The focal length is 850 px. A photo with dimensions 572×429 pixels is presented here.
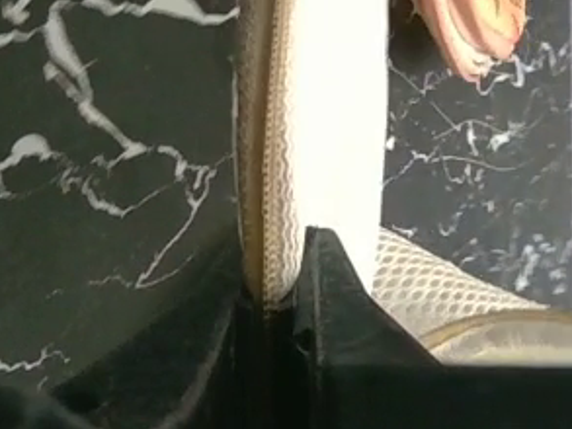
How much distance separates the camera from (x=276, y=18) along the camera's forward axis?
11.9 cm

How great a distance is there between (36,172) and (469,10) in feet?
0.63

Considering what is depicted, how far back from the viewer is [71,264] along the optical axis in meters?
0.18

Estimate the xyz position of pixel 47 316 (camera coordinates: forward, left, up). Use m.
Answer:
(0.180, 0.049, -0.021)

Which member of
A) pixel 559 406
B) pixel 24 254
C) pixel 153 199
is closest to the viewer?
pixel 559 406

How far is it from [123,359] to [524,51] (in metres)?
0.48

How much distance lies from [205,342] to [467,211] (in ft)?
1.17

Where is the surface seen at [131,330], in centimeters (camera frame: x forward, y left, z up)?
(20.4, 3.6, -2.7)

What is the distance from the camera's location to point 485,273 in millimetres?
466

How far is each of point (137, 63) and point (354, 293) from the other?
0.368 ft

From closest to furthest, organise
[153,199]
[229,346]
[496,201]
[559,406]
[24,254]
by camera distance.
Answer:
[559,406], [229,346], [24,254], [153,199], [496,201]

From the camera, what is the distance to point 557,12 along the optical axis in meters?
0.61

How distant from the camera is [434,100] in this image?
15.05 inches

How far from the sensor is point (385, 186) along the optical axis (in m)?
0.34

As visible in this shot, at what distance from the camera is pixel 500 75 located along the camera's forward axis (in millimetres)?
478

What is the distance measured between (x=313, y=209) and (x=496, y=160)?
0.37 m

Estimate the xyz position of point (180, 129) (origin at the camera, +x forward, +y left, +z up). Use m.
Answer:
(0.216, 0.026, 0.022)

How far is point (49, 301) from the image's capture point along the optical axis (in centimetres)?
18.0

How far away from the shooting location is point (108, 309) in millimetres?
196

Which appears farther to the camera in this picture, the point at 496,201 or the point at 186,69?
the point at 496,201

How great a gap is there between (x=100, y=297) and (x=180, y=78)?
0.192 ft
